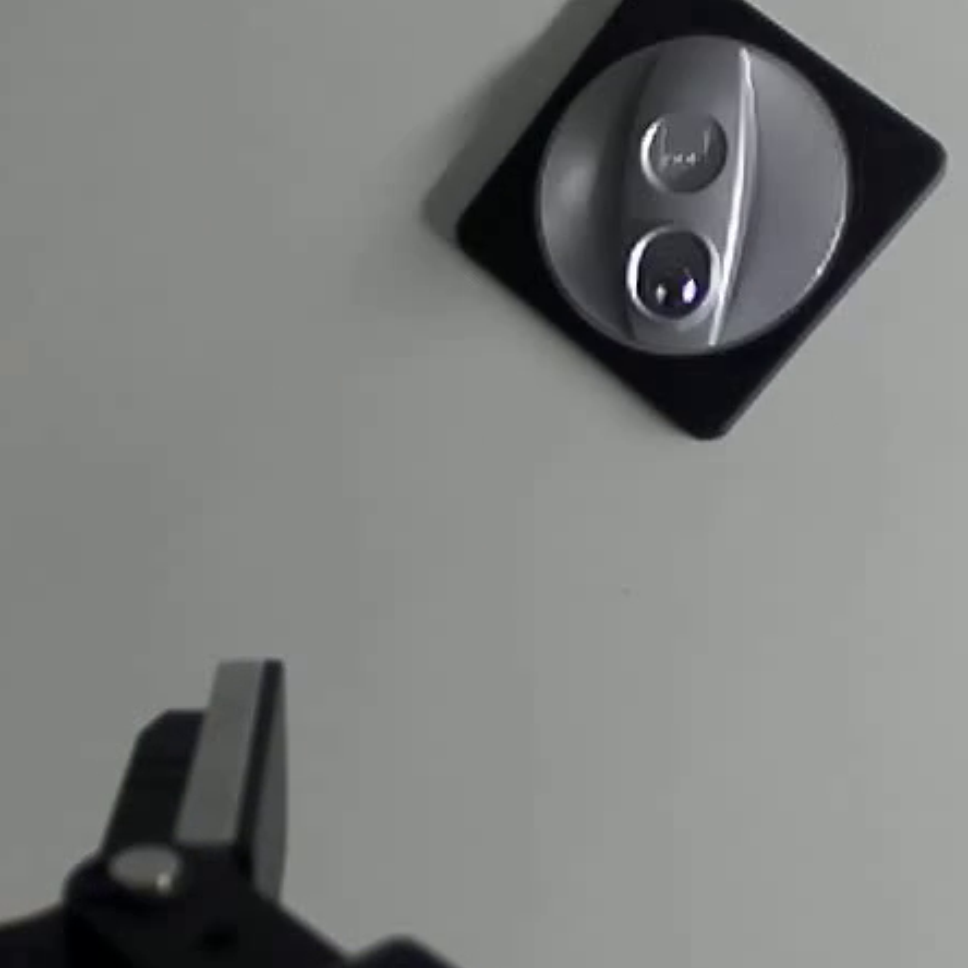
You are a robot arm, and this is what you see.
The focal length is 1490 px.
Is the square black plate located at [709, 393] under 130 millimetres wide? Return a boolean.
true
When the knob is moved to the square black plate located at [709, 393], is the motion up or down in the image?
down
Does the knob need moving right or left to be centred horizontally in the frame?
left
